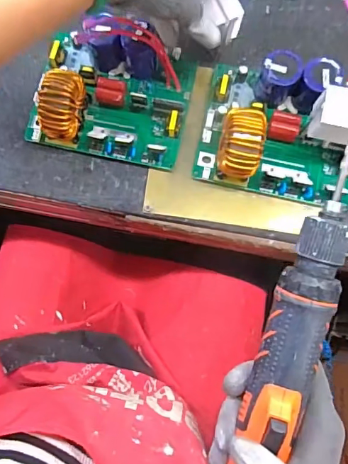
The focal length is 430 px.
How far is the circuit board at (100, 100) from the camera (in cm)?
40.2
